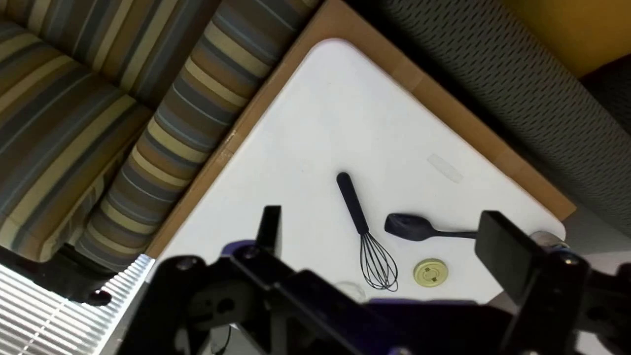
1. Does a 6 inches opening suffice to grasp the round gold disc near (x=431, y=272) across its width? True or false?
True
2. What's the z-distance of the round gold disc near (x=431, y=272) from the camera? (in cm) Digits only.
71.6
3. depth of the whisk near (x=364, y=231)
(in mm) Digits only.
663
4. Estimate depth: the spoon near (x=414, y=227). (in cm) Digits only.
65.6
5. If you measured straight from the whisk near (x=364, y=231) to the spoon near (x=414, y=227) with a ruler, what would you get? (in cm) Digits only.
9.0
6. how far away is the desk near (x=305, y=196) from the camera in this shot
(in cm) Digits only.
65.6
